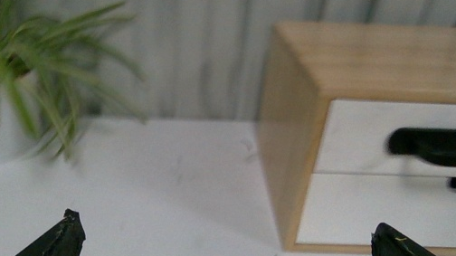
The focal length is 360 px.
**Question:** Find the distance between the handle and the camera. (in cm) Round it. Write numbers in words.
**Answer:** thirty-two centimetres

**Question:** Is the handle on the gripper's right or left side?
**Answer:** right

